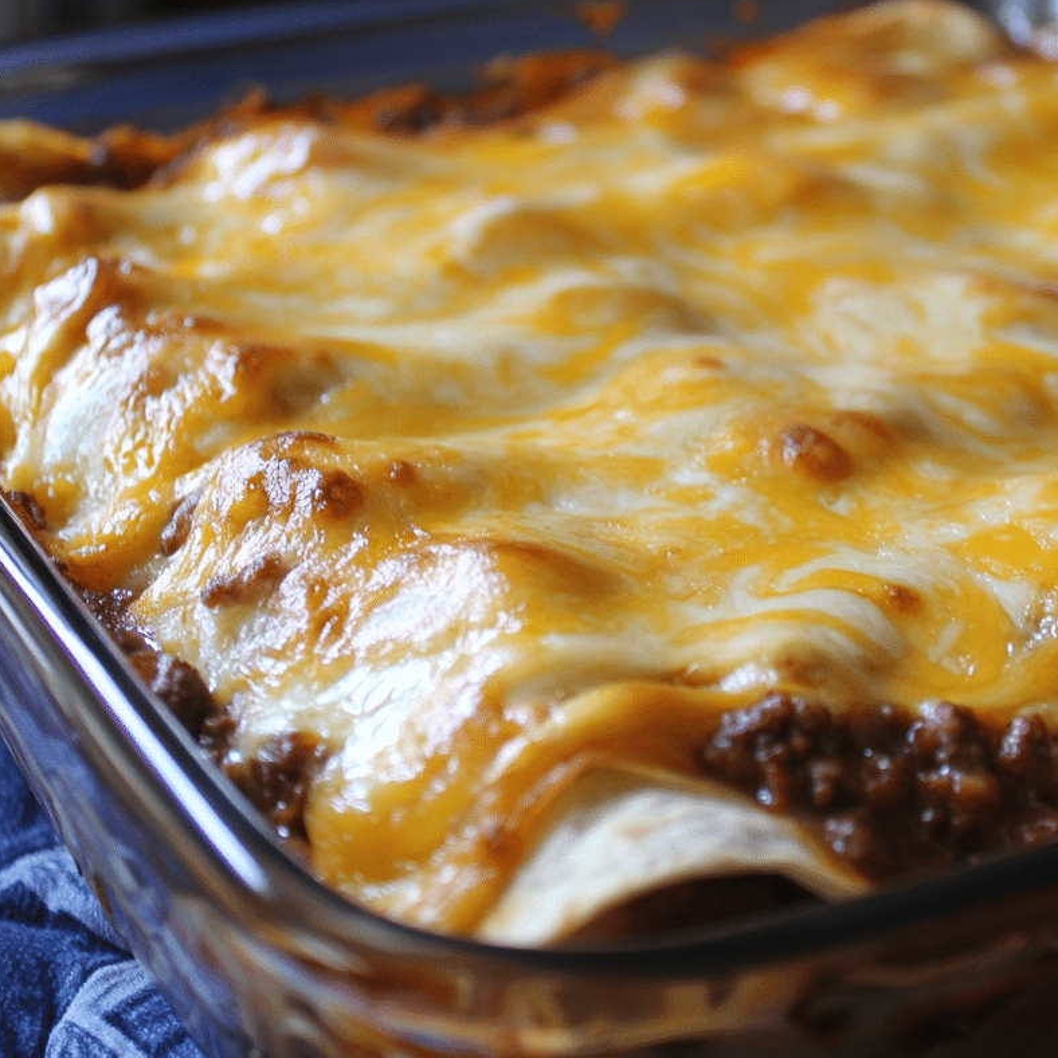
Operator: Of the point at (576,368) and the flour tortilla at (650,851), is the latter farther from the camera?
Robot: Nope.
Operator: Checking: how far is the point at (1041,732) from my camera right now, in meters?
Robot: About 0.456 m.
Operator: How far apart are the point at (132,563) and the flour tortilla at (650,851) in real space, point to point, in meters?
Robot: About 0.143 m.
